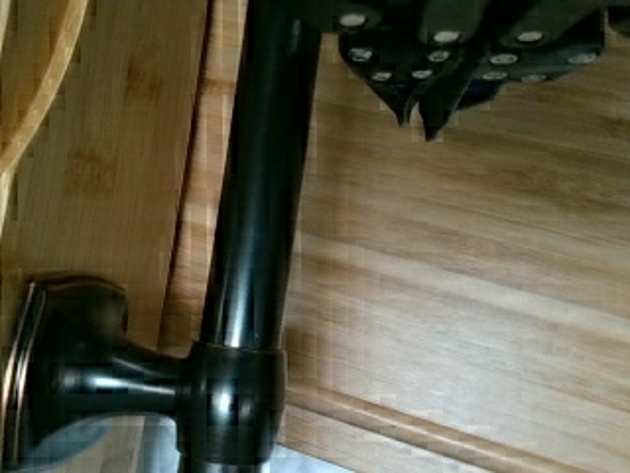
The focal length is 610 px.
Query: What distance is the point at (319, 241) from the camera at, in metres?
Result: ~0.233 m
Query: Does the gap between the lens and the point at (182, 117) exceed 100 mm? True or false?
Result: true
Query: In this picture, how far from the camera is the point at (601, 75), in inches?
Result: ~8.6 in
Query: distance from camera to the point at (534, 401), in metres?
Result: ~0.212 m
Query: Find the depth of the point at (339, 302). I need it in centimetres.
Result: ~22.9 cm
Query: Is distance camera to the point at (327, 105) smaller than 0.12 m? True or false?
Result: false
